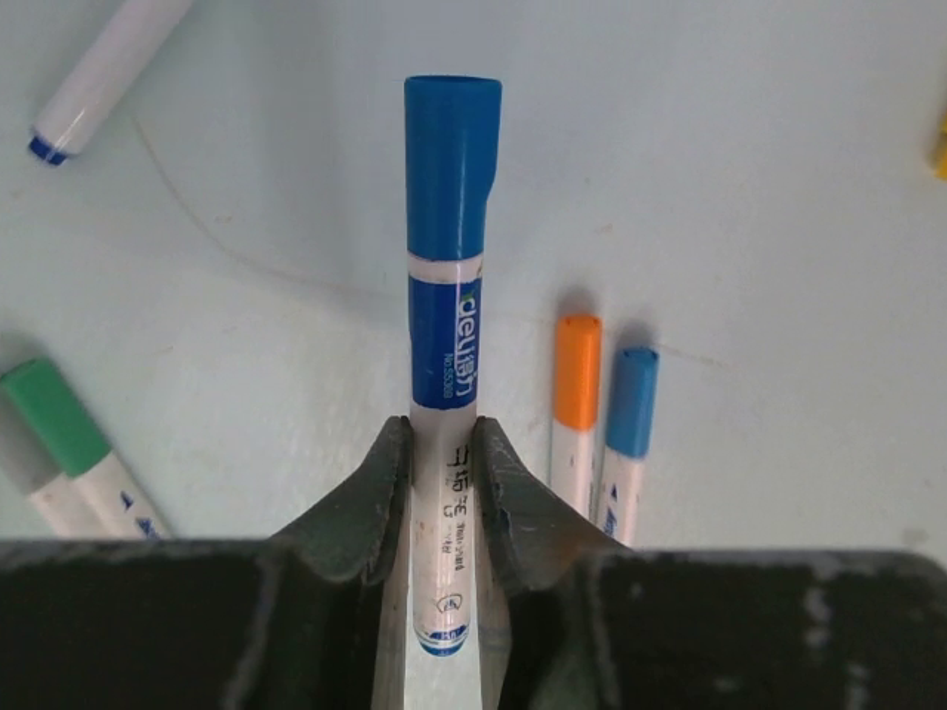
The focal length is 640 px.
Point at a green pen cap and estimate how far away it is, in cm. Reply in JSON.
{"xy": [39, 392], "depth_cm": 15.8}
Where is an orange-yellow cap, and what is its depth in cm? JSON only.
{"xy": [579, 329], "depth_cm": 16.7}
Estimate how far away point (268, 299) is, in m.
0.163
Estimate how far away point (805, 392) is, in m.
0.194
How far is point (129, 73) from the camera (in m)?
0.135
